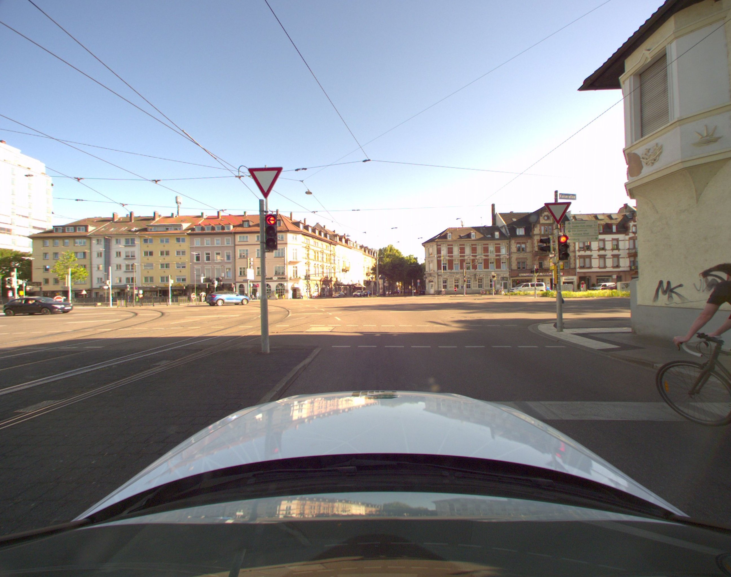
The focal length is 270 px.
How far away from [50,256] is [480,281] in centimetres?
9402

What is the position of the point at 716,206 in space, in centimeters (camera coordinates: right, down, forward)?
(731, -167, 578)

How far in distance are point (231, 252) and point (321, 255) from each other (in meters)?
20.3

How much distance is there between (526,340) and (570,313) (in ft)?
28.8

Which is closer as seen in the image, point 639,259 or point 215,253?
point 639,259

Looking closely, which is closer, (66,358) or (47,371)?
(47,371)

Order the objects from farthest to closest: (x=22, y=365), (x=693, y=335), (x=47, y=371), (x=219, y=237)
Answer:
(x=219, y=237) > (x=22, y=365) > (x=47, y=371) > (x=693, y=335)

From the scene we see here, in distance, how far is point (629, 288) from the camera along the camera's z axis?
775cm

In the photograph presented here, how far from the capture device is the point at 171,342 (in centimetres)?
786

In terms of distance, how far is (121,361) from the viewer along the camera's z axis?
5747mm

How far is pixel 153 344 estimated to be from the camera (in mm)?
7500

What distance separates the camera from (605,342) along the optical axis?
705 cm

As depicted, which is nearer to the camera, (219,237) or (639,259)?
(639,259)

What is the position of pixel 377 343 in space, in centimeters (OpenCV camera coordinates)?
(19, 151, 743)

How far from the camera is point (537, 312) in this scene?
1532cm

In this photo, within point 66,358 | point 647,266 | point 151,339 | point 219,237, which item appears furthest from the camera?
point 219,237

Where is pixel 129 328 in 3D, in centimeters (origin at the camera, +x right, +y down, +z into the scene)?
(-980, 168, 1113)

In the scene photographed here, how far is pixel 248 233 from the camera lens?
5826 centimetres

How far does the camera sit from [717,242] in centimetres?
580

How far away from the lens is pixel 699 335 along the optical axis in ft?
9.71

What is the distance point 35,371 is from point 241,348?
342 cm

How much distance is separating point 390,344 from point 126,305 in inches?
1338

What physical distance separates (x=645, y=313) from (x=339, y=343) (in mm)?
8234
